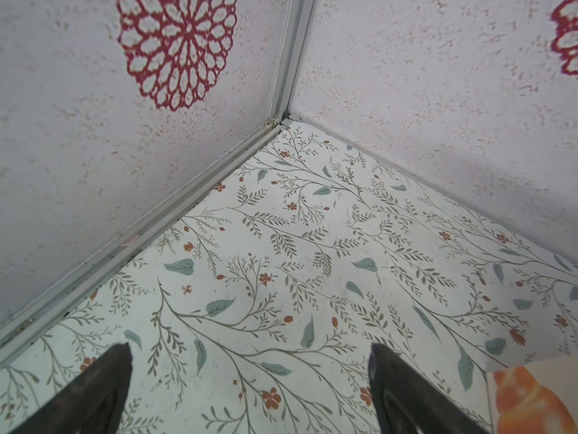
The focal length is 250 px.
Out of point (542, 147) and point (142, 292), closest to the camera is point (142, 292).
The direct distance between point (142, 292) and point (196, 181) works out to 212 mm.
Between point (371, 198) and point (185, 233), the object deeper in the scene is point (371, 198).
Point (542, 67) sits 363 mm from the camera.
